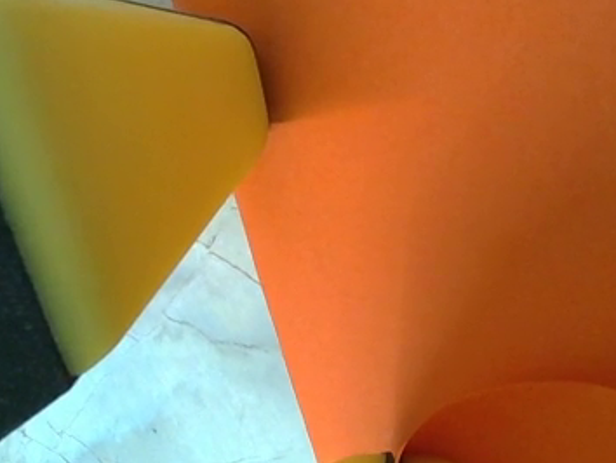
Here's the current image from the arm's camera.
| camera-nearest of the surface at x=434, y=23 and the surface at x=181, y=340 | surface at x=434, y=23 |
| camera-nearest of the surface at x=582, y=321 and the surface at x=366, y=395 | surface at x=582, y=321 |
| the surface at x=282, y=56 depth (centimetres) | 8.7 |
